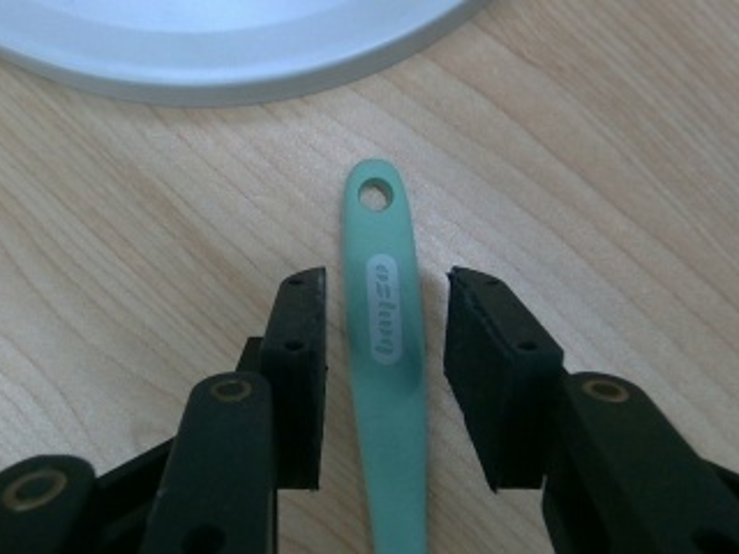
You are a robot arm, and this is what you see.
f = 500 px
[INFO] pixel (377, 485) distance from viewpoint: 4.5 in
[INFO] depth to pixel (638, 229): 5.0 in
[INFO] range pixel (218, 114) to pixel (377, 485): 3.8 in
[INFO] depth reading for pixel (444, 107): 4.9 in
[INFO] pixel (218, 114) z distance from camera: 4.7 in
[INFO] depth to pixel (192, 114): 4.7 in
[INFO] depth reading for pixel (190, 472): 2.1 in
